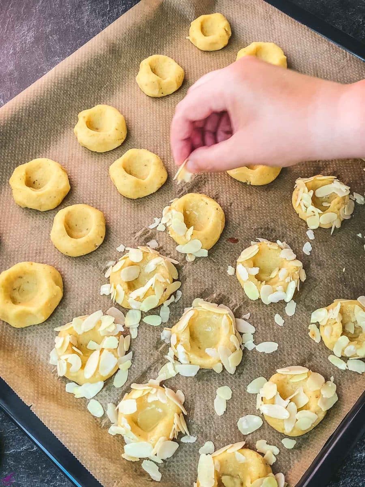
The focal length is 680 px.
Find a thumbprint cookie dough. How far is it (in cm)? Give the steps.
Pixel: (296, 400)
Edge pixels: (262, 412), (335, 385)
Size in pixels = √((335 - 262)² + (412 - 385)²) = 78 px
True size ≈ 4.6 cm
Depth = focal length × true size / size in pixels = 680 × 4.6 / 78 = 40.1 cm
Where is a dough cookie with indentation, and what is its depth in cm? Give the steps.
Pixel: (150, 420)
Edge pixels: (138, 458), (158, 378)
Size in pixels = √((158 - 138)² + (458 - 378)²) = 82 px
True size ≈ 4.9 cm
Depth = focal length × true size / size in pixels = 680 × 4.9 / 82 = 40.6 cm
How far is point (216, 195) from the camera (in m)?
0.482
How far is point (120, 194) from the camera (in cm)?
48.5
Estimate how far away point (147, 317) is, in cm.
44.1
